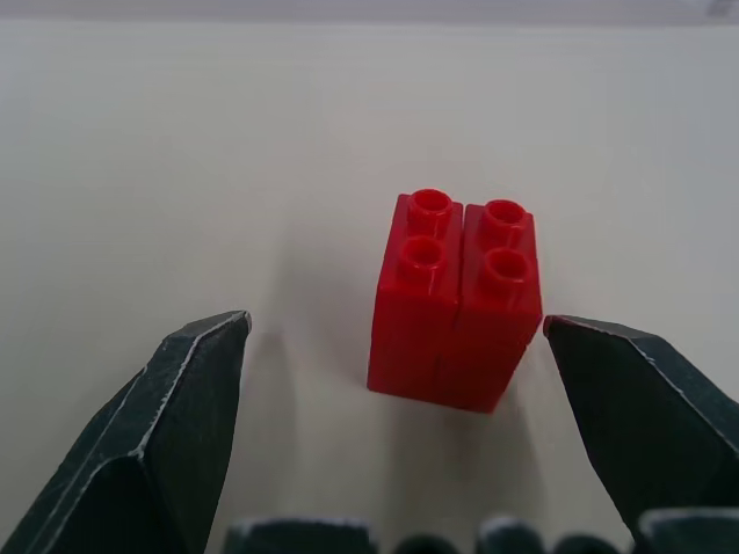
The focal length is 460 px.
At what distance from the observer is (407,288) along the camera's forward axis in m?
0.081

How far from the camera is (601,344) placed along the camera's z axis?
0.081 metres

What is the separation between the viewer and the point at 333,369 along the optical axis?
4.36 inches

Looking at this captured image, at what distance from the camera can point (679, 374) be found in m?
0.066

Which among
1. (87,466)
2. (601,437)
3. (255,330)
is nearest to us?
(87,466)

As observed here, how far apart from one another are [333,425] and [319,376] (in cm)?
1.3

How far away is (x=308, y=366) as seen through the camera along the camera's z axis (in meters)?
0.111

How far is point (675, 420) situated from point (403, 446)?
0.054 meters

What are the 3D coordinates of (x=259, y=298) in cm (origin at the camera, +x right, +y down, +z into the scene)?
(-2.9, 0.6, 12.2)

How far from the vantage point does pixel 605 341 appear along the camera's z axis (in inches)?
3.15

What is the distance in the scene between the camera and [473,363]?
92 mm

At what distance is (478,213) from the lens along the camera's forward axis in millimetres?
96

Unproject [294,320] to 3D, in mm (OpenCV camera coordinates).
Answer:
(-19, 11, 119)

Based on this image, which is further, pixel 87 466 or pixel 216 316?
pixel 216 316

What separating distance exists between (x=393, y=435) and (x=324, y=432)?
0.015 metres

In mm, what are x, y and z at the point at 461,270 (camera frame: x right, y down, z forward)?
(17, -1, 86)

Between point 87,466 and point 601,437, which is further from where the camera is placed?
point 601,437

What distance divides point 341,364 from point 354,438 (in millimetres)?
18

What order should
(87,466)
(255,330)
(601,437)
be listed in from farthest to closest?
(255,330), (601,437), (87,466)

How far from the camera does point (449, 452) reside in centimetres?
10.0
